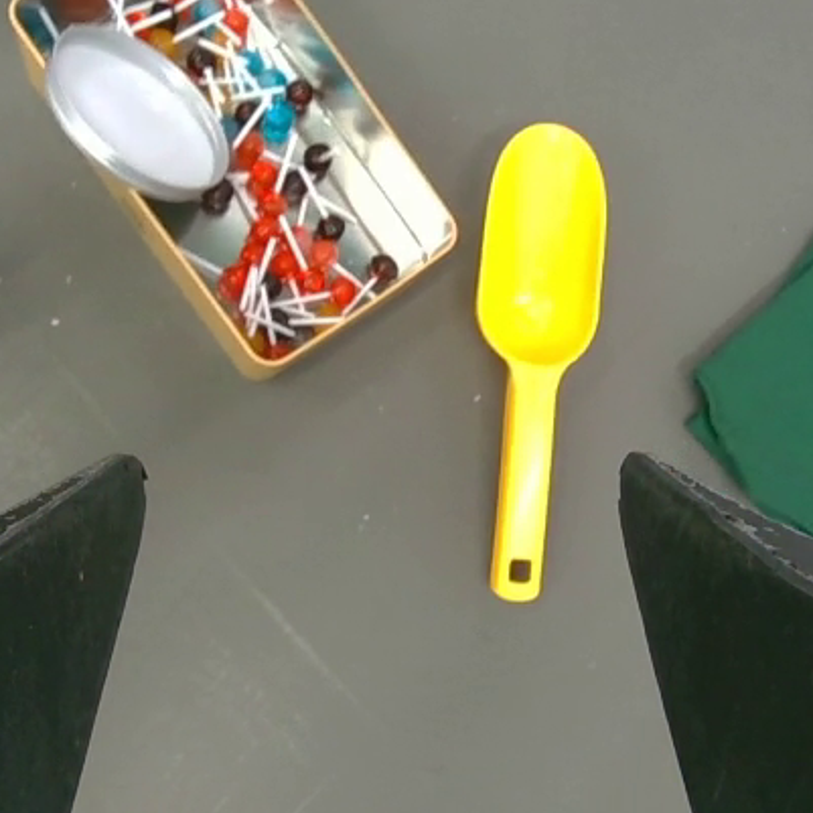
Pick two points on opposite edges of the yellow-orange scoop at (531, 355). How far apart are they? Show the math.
Physical span: about 23.1 cm
Endpoints: (505, 599), (557, 126)
Span in the image = sqrt((557 - 505)^2 + (599 - 126)^2) = 476 px
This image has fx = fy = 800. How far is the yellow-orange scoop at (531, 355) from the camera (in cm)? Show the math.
Depth = focal length * physical span / span in the image = 800 * 23.1 / 476 = 38.8 cm
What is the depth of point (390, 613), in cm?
38.0
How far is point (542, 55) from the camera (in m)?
0.46
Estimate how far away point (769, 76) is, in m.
0.51
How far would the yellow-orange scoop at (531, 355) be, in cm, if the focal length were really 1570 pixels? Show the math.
Depth = focal length * physical span / span in the image = 1570 * 23.1 / 476 = 76.2 cm
